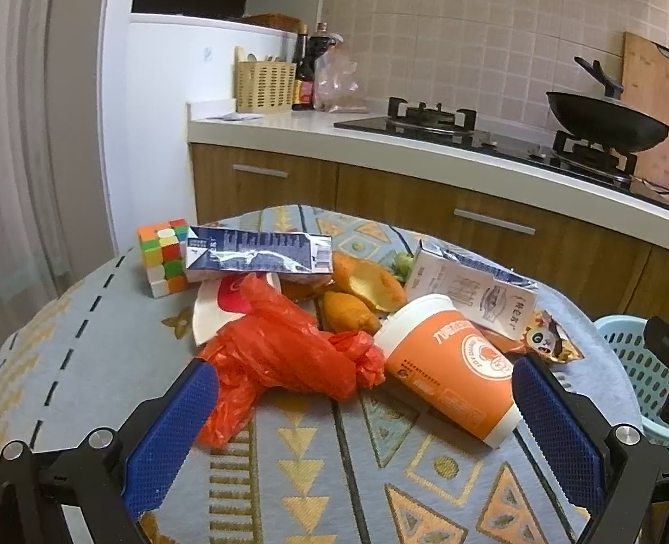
Depth comparison of pixel (562, 351) and the cloth-covered counter seen at (308, 489): the farther is pixel (562, 351).
For pixel (191, 376) versus pixel (324, 447), closer to the camera is pixel (191, 376).
The distance from pixel (324, 447) to the cloth-covered counter seen at (308, 489) is 3.4 cm.
As for pixel (464, 57) and pixel (213, 58), the farther away is pixel (464, 57).
